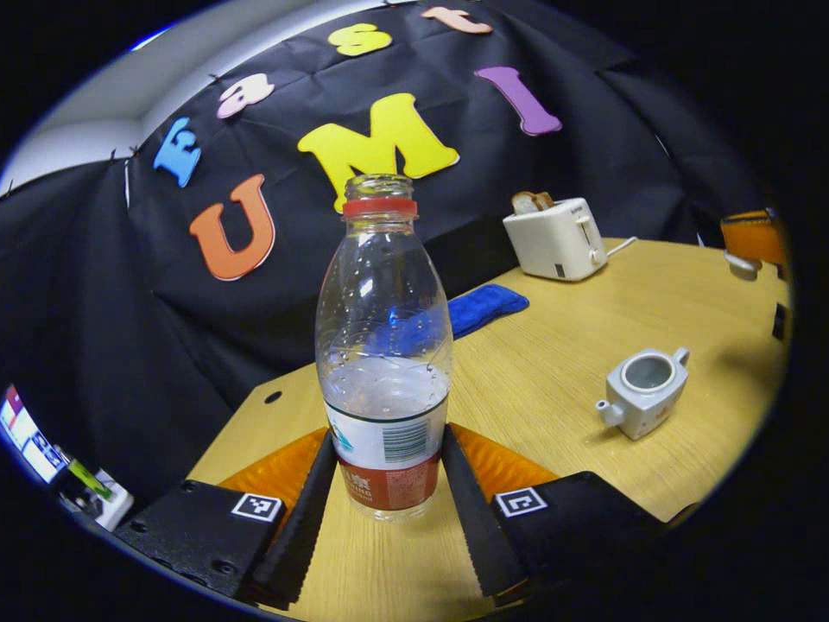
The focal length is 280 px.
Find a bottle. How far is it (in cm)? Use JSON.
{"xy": [382, 312], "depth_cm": 9.4}
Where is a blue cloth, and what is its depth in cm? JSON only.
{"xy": [474, 318], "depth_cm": 46.3}
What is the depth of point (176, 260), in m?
0.659
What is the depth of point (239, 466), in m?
0.341
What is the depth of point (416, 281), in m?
0.098
